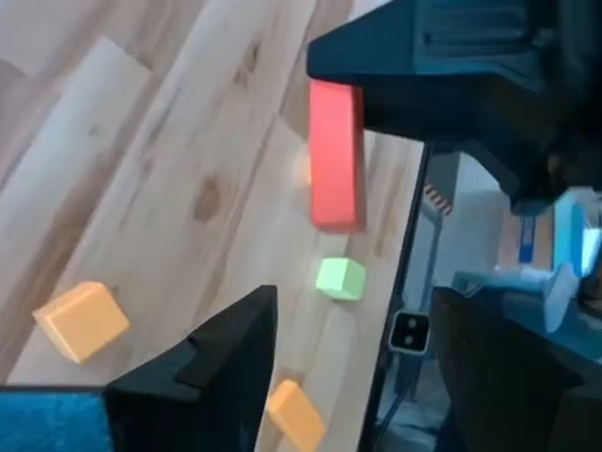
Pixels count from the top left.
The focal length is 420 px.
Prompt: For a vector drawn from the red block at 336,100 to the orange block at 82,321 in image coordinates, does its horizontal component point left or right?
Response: left

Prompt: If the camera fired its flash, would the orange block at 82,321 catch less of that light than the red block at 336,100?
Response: yes

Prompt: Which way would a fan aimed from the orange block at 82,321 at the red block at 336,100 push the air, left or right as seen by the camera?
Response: right

